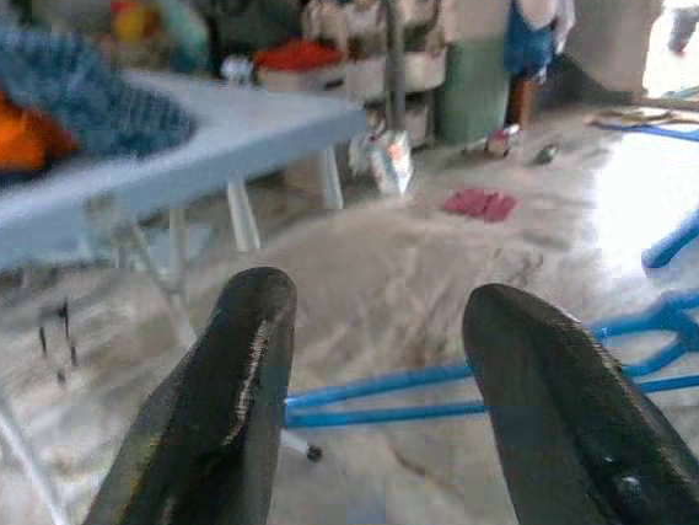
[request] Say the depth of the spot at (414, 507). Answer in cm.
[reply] 91.7 centimetres.
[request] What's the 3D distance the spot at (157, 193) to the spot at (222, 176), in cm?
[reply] 7.9 centimetres.
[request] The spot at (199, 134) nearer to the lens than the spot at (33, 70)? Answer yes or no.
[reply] No.
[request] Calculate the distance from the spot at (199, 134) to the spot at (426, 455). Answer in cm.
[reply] 76.0 centimetres.
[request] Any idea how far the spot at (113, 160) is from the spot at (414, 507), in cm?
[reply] 77.6 centimetres.
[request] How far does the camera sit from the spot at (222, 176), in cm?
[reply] 55.4 centimetres.
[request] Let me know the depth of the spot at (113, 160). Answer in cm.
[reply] 52.7 centimetres.
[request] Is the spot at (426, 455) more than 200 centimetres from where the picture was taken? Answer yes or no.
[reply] No.
